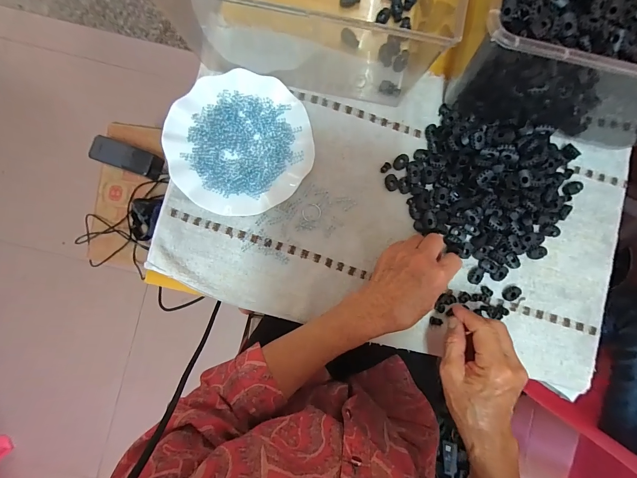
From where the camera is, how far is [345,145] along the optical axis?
0.401 meters

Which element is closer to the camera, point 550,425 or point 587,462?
point 587,462

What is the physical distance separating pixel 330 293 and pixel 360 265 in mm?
55

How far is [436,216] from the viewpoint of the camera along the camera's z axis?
0.384 m

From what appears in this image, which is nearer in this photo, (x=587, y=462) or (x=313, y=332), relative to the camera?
(x=313, y=332)

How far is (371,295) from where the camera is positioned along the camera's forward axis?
33.0 centimetres

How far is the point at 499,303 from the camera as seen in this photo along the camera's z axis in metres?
0.394

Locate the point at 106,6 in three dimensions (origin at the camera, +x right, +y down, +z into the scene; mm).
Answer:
(-669, -733, 942)

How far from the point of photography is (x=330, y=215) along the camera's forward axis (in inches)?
15.63

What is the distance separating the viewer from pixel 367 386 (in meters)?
0.439

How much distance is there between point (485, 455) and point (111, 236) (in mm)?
774

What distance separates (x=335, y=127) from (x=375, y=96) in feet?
0.237

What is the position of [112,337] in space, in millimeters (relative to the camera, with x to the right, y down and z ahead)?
(-963, 459, 1392)

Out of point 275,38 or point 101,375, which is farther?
point 101,375

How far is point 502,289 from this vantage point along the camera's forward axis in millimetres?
394

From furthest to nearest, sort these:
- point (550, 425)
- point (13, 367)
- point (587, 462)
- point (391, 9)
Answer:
1. point (13, 367)
2. point (550, 425)
3. point (587, 462)
4. point (391, 9)

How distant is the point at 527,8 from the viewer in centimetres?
30.6

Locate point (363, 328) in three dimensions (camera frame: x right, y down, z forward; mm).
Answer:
(47, 94, 314)

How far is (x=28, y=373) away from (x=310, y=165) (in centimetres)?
141.8

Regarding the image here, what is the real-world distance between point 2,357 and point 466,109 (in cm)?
156.9

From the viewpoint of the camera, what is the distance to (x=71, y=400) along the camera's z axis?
1.212 metres

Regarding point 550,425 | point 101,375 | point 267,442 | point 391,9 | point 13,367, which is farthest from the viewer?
point 101,375

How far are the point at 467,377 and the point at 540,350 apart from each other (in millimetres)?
165
